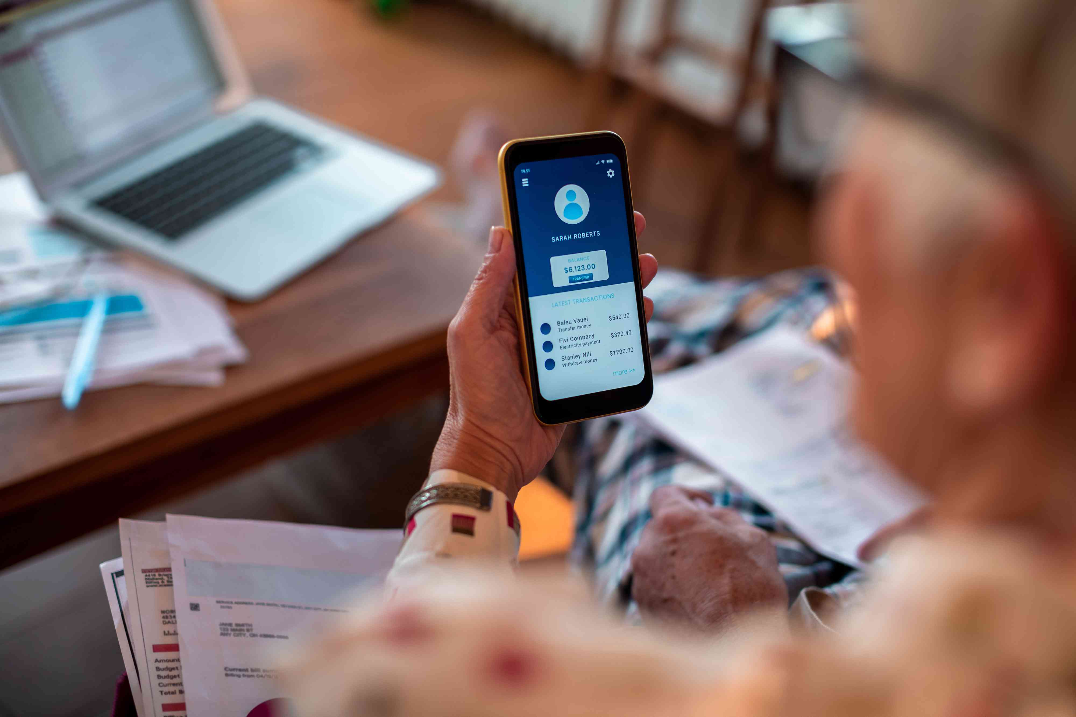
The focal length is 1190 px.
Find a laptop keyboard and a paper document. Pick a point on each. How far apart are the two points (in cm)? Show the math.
Laptop keyboard: at (210, 181), depth ≈ 101.9 cm
Paper document: at (785, 439), depth ≈ 93.0 cm
Offset across the image ≈ 52.0 cm
Depth offset = 101.9 - 93.0 = 8.9 cm
Straight-line distance = √(offset across the image² + depth offset²) = √(52.0² + 8.9²) = 52.8 cm
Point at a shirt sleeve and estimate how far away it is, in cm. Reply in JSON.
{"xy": [455, 537], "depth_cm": 62.5}
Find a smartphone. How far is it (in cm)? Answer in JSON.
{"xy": [577, 276], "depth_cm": 71.7}
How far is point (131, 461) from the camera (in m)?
0.82
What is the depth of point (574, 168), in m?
0.71
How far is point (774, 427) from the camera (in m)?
0.94
